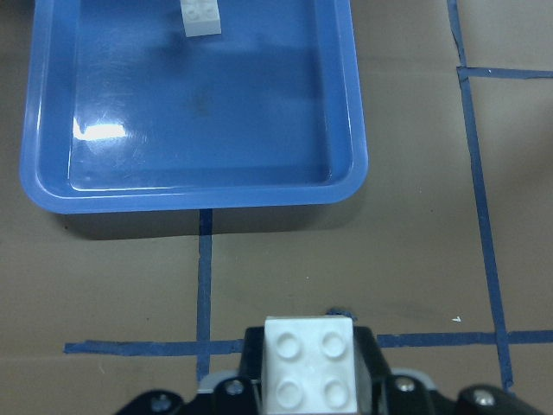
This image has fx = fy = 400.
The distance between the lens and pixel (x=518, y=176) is 359 mm.
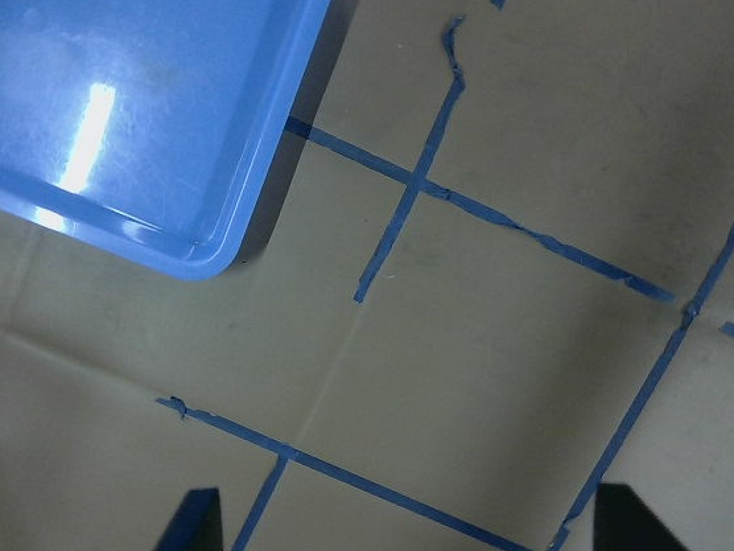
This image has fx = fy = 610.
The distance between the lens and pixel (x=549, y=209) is 462 mm.
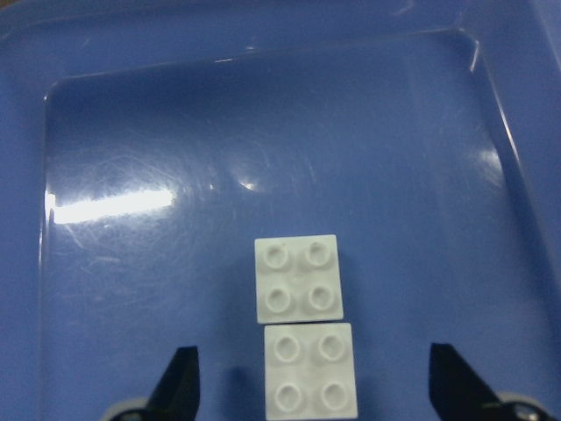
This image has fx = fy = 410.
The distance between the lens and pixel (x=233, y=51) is 205 mm.
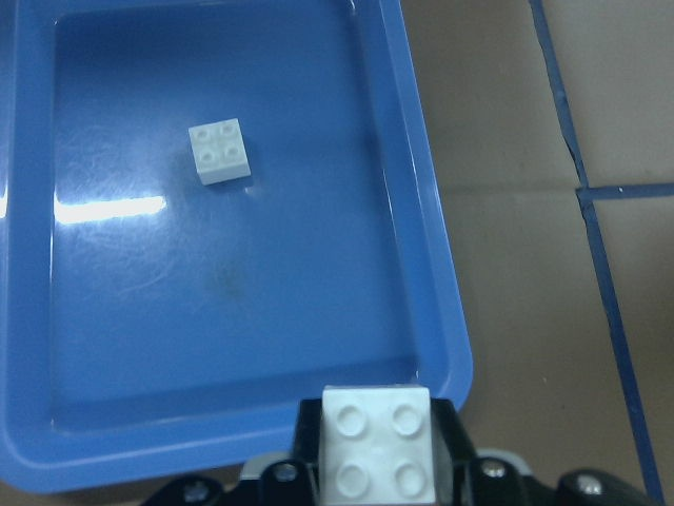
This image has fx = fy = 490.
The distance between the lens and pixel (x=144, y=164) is 325 mm.
